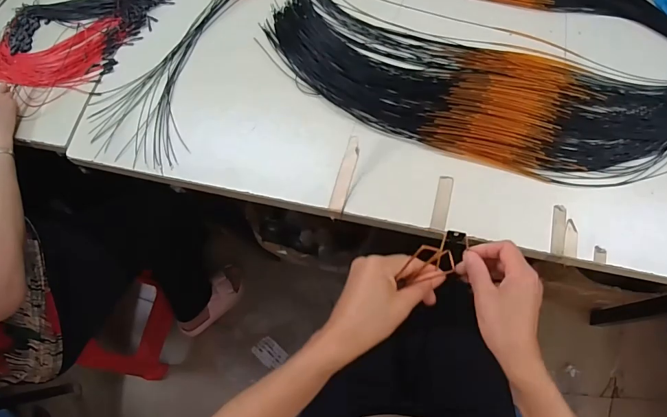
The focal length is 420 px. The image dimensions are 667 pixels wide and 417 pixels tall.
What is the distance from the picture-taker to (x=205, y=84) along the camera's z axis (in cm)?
51.0

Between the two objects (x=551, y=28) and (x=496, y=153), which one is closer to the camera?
(x=496, y=153)

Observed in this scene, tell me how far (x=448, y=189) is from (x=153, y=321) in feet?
3.161

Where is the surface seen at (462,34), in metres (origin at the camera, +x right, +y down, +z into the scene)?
(0.152, -0.224, 0.487)

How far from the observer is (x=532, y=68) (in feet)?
1.471

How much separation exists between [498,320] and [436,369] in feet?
0.735

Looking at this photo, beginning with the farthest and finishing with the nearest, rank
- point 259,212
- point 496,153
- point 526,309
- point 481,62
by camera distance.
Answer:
1. point 259,212
2. point 481,62
3. point 496,153
4. point 526,309

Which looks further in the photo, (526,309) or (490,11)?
(490,11)

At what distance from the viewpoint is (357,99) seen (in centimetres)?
46.2

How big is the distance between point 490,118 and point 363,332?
26.0 centimetres

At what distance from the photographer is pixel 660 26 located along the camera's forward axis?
452mm

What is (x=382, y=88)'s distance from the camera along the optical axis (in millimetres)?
461

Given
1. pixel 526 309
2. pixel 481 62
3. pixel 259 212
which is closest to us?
pixel 526 309

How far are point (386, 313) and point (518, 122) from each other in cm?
25.0

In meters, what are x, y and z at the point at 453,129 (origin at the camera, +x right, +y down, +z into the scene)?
(0.124, -0.085, 0.430)

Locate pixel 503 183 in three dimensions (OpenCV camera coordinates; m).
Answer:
(0.175, -0.027, 0.411)

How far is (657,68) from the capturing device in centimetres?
43.7

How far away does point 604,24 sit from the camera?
18.39 inches

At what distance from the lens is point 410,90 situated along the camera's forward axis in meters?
0.453

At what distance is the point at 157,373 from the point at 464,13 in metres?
1.220

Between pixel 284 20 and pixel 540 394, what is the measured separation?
532 millimetres

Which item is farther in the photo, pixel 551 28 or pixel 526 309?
pixel 551 28

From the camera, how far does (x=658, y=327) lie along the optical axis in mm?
960
